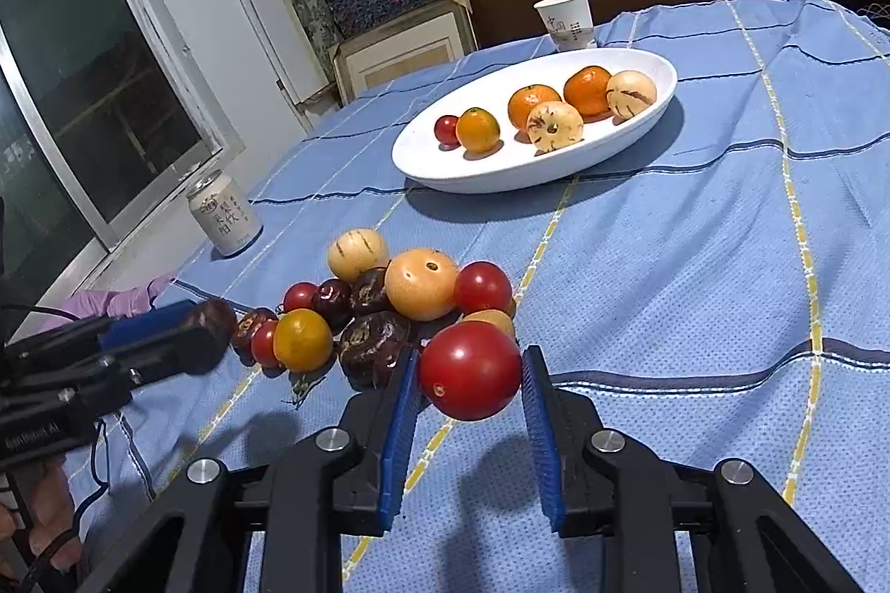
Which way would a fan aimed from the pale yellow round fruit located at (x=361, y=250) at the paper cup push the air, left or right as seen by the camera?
right
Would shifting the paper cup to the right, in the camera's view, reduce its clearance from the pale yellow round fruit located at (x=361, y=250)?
no
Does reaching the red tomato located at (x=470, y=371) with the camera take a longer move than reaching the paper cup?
no
